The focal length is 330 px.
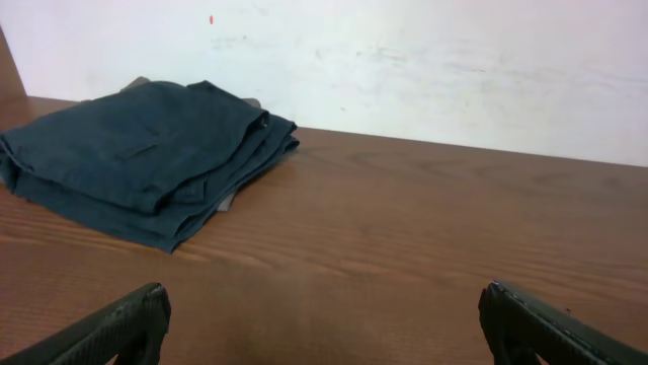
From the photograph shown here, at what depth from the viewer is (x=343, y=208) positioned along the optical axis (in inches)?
16.16

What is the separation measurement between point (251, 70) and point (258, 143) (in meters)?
0.179

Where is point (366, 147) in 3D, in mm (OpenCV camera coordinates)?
(67, -61, 566)

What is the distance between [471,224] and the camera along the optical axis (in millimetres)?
411

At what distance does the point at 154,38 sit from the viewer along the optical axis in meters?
0.534

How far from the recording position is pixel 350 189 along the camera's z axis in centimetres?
44.8

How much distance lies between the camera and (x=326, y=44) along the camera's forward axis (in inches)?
20.89

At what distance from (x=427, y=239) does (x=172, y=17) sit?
0.506 m

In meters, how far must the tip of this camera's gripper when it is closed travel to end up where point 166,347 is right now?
0.206

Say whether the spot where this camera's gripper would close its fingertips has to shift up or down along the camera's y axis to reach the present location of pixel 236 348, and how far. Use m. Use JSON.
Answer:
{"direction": "down", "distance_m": 0.090}

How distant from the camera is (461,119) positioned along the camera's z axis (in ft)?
1.935

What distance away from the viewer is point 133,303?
0.263 ft

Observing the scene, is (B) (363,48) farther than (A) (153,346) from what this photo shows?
Yes

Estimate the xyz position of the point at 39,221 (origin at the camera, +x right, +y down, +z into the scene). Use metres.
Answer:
(-0.294, 0.039, 0.334)

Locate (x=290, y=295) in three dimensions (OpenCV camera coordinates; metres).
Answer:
(-0.033, 0.100, 0.292)

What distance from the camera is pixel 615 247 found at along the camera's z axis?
40.3cm

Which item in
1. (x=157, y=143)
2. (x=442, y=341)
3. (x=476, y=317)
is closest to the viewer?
(x=442, y=341)

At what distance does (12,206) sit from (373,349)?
0.399 meters

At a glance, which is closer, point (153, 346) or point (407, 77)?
point (153, 346)

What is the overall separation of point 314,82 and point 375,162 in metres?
0.176

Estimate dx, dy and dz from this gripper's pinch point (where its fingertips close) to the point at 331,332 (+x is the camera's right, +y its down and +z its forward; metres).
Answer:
(0.005, 0.087, 0.171)

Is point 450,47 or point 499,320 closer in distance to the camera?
point 499,320

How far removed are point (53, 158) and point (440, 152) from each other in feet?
1.803

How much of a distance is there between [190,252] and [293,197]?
14.3 centimetres

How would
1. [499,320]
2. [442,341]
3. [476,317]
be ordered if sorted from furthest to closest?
[476,317]
[442,341]
[499,320]

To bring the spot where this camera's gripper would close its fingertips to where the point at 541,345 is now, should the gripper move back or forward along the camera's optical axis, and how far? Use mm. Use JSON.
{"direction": "back", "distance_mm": 27}

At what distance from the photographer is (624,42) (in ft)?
1.687
